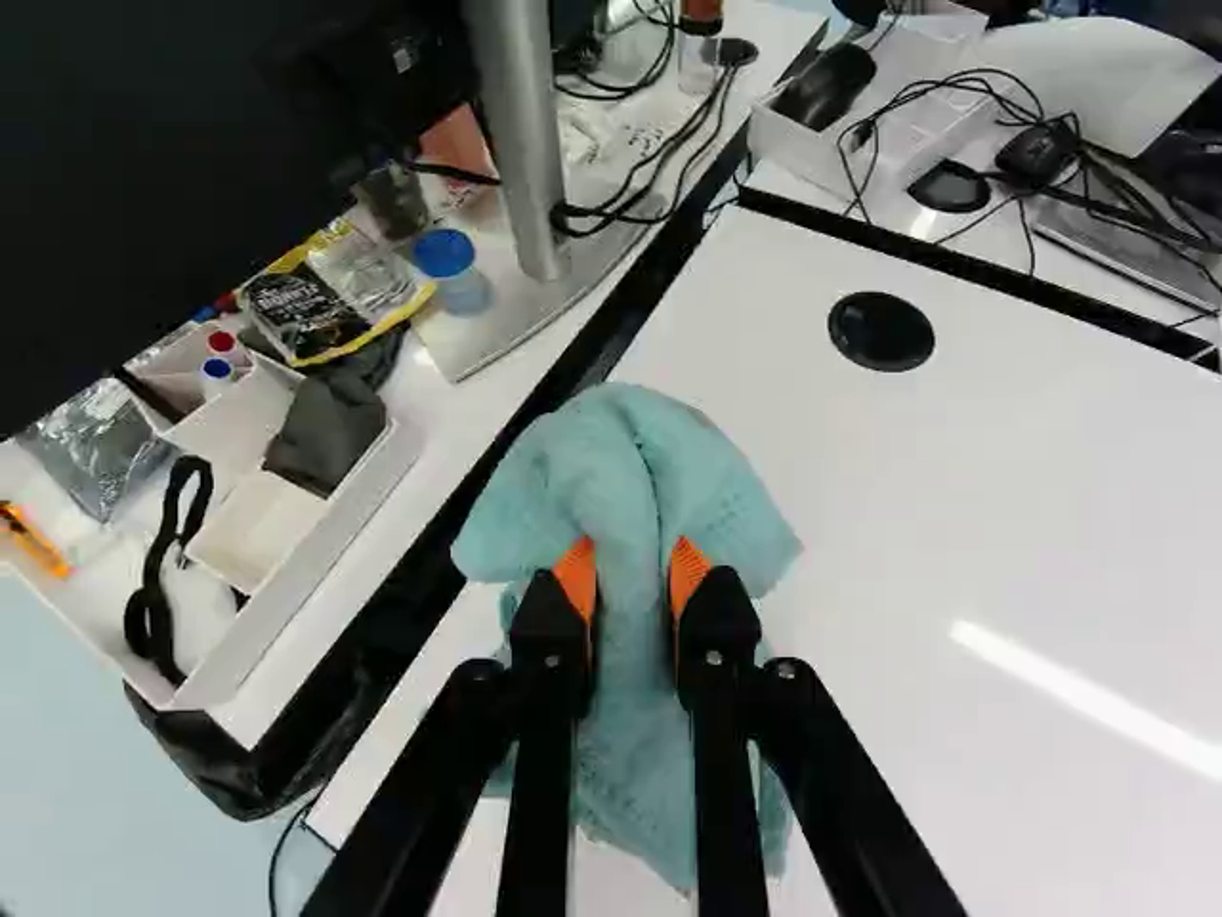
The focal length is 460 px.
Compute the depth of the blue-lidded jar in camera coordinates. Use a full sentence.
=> The blue-lidded jar lies at roughly 42cm from the camera.
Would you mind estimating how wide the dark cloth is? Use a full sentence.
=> From the image, the width of the dark cloth is estimated at 7cm.
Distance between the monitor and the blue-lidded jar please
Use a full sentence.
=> Going straight from the monitor to the blue-lidded jar covers 21cm.
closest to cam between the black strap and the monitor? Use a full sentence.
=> When the black strap and the monitor are compared by distance to the camera, the closer is the monitor.
